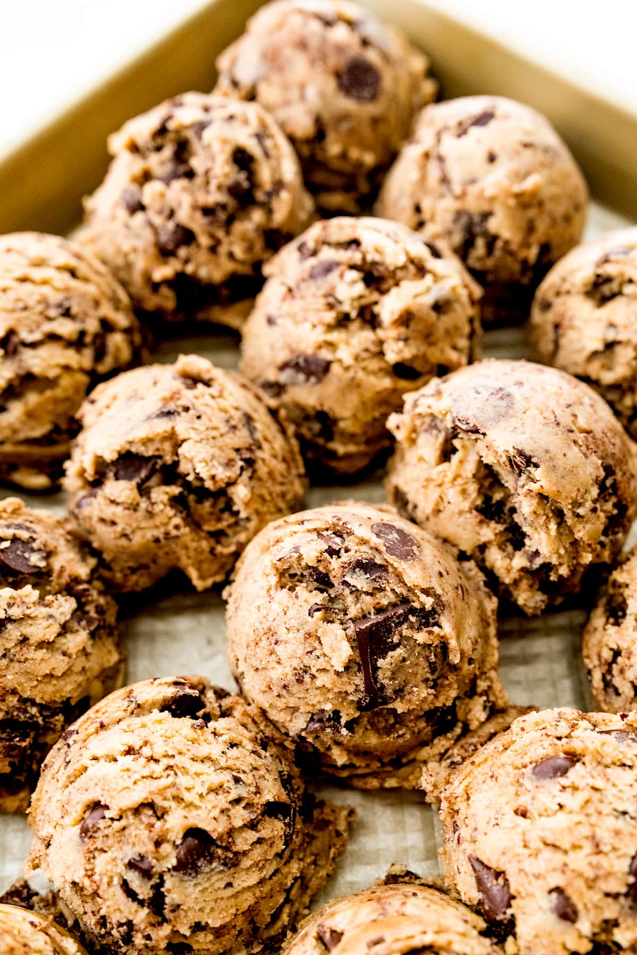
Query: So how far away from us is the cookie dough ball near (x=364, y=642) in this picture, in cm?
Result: 21.8 cm
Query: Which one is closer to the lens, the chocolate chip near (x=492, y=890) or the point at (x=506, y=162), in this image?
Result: the chocolate chip near (x=492, y=890)
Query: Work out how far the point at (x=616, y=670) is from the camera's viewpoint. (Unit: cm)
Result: 23.6 cm
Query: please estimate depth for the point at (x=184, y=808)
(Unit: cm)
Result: 21.2 cm
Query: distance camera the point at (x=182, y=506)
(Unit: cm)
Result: 24.7 cm
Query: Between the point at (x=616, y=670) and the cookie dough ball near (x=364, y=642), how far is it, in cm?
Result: 4.8 cm
